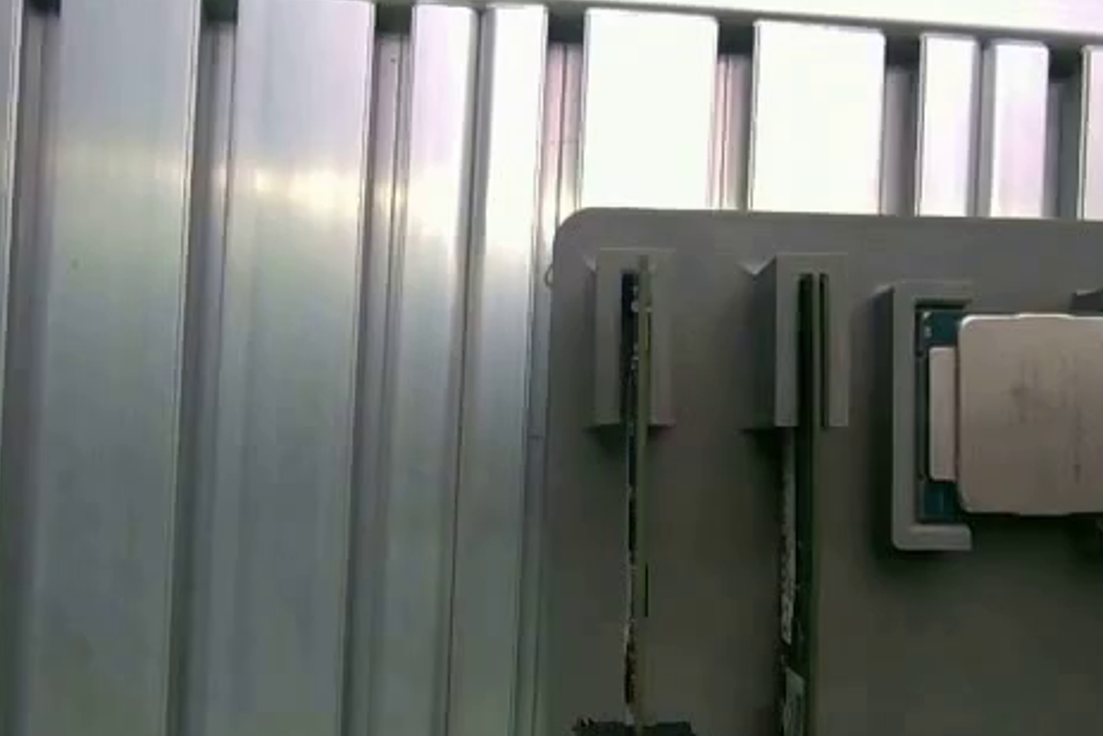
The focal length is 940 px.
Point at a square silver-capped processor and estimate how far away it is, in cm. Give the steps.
Position in the image: (1042, 396)
Edges: (1043, 315), (1043, 515)
Apparent size = 515 - 315 = 200 px
Actual size: about 4.3 cm
Distance from the camera = focal length * actual size / apparent size = 940 * 4.3 / 200 = 20.2 cm
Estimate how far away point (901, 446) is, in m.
0.202
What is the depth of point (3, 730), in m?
0.211
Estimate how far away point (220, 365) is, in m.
0.214
